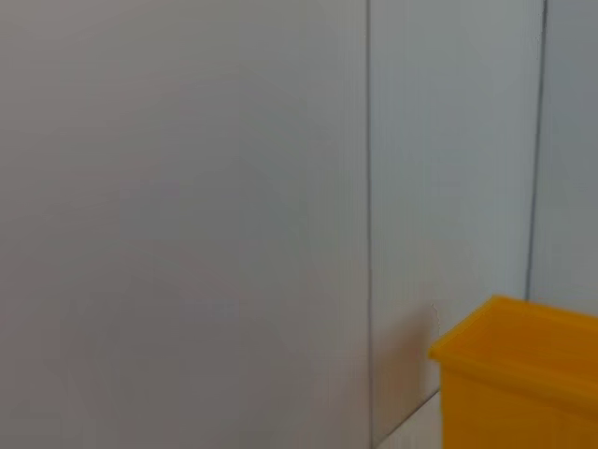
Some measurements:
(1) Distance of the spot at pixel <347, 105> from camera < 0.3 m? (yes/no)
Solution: no
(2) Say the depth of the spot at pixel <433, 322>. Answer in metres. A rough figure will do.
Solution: Its depth is about 0.56 m.
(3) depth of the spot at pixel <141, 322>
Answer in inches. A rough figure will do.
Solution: Depth: 11 in.
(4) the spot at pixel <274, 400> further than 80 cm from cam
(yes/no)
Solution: no
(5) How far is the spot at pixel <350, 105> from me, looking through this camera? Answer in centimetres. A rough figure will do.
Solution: Looks like 40 cm.
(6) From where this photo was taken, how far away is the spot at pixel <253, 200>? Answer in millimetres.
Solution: I'd say 338 mm.
